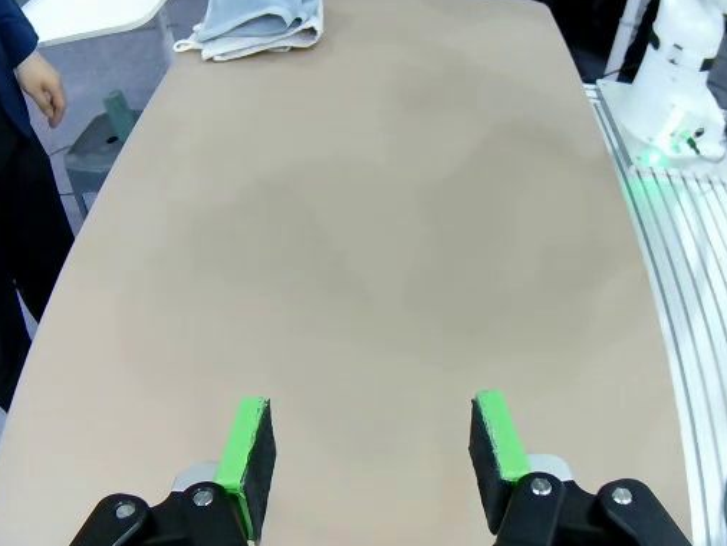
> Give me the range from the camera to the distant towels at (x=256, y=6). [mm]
701 mm
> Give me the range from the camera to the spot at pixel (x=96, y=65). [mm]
2386 mm
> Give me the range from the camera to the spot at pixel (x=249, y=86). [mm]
661 mm
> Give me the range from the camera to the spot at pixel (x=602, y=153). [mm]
570 mm
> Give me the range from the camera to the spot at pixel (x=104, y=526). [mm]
86 mm
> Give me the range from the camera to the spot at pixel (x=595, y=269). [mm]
471 mm
